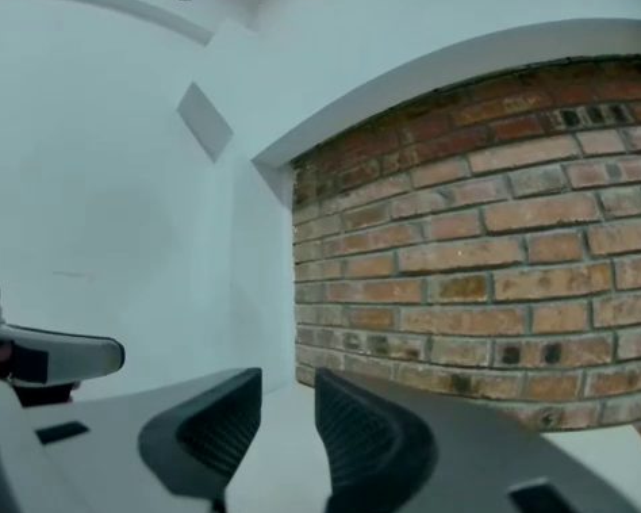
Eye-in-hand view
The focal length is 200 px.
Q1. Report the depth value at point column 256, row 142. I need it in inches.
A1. ~20.7 inches

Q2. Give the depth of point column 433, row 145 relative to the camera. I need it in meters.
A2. ~0.398 meters

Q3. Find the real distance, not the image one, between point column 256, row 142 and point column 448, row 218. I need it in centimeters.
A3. ~51.6 centimeters

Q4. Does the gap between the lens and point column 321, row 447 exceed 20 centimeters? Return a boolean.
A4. true

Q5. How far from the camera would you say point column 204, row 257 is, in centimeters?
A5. ~53.1 centimeters

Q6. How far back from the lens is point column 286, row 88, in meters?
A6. ~0.471 meters

